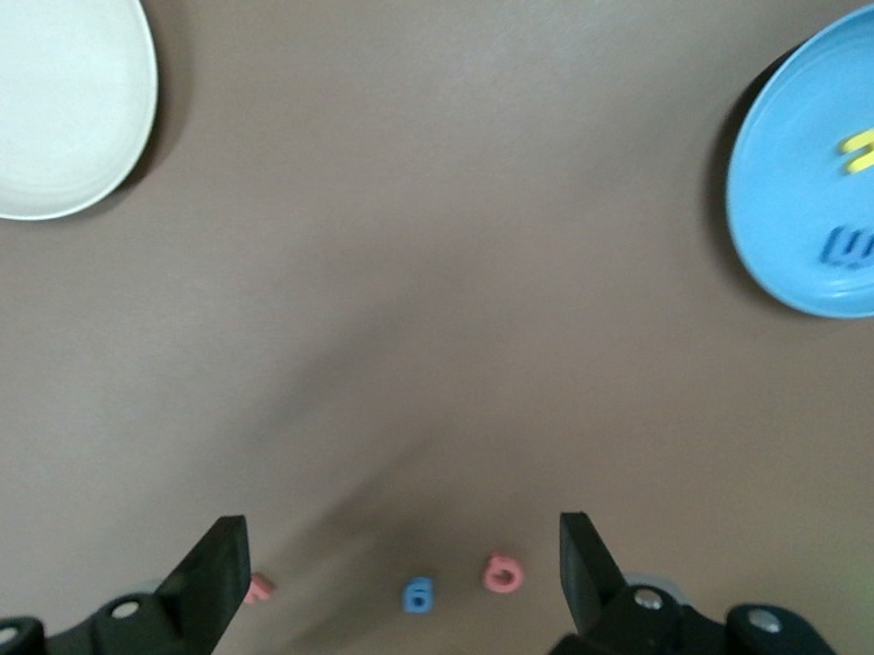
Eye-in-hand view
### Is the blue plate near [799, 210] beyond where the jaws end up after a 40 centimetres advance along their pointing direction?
No

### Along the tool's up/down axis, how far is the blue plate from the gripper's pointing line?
Up: 11.9 centimetres

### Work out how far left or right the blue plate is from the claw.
Right: 26.4 centimetres

